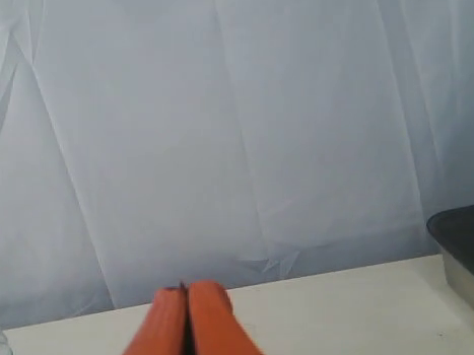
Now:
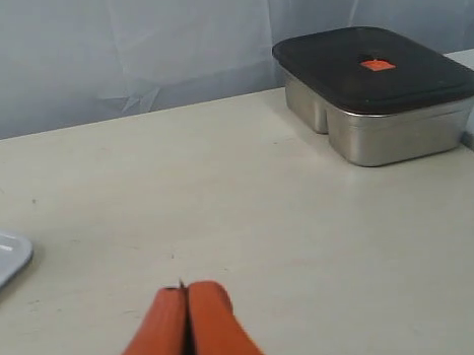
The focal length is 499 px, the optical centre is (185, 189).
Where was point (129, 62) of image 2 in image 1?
[270, 227]
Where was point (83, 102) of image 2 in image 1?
[224, 264]
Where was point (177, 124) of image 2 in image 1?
[322, 297]
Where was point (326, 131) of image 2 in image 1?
out of view
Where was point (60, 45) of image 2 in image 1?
[205, 214]
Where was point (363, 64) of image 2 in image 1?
out of view
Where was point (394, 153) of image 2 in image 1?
out of view
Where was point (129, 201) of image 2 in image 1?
out of view
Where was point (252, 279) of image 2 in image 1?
out of view
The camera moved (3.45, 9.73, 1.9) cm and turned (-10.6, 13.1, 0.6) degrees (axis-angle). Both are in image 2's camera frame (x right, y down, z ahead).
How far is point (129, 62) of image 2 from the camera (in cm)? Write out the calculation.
Match in image 1: (270, 227)
Lens distortion: small
With the camera's turn undone = (270, 227) rotated by (10.6, -13.1, -0.6) degrees = (155, 134)
Parallax in y = 134 - 62 = 72 px
Pixels from centre = 134 - 189 = -55 px
Depth = (focal length * move down - pixels from centre * move ahead) / parallax = (499 * 9.73 - (-55) * 1.9) / 72 = (4855.27 - (-104.5)) / 72 = 4959.77 / 72 = 68.9 cm
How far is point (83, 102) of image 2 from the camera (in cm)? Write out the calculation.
Match in image 1: (224, 264)
Lens distortion: small
With the camera's turn undone = (224, 264) rotated by (10.6, -13.1, -0.6) degrees = (109, 171)
Parallax in y = 171 - 102 = 69 px
Pixels from centre = 171 - 189 = -18 px
Depth = (focal length * move down - pixels from centre * move ahead) / parallax = (499 * 9.73 - (-18) * 1.9) / 69 = (4855.27 - (-34.2)) / 69 = 4889.47 / 69 = 70.9 cm
